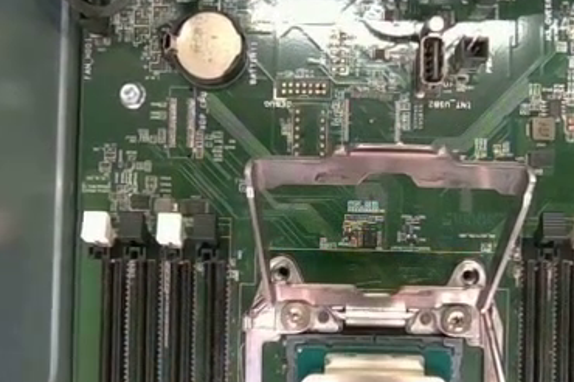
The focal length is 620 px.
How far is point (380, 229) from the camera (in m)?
0.184
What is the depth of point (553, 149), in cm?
18.4
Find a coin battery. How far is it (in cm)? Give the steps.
Location: (208, 47)
Opposite edges: (192, 12), (218, 87)
Size in the image = √((218 − 192)² + (87 − 12)²) = 79 px
Physical size ≈ 2.3 cm
Depth = focal length × physical size / size in the image = 620 × 2.3 / 79 = 18.1 cm
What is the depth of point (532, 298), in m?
0.181
